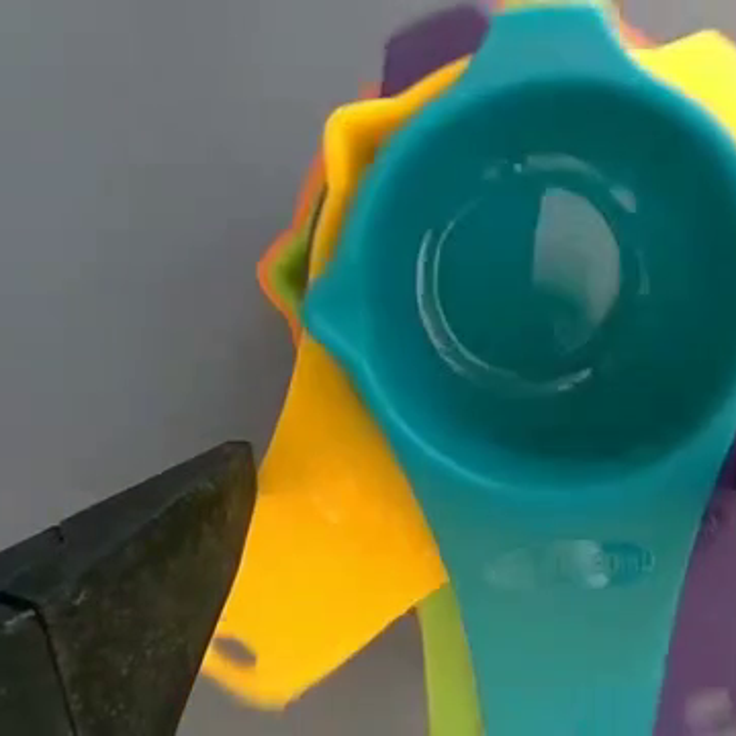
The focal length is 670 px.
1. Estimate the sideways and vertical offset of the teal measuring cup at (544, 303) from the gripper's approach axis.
Right: 4 mm and up: 28 mm
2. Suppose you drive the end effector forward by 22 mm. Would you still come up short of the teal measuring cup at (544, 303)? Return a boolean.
False
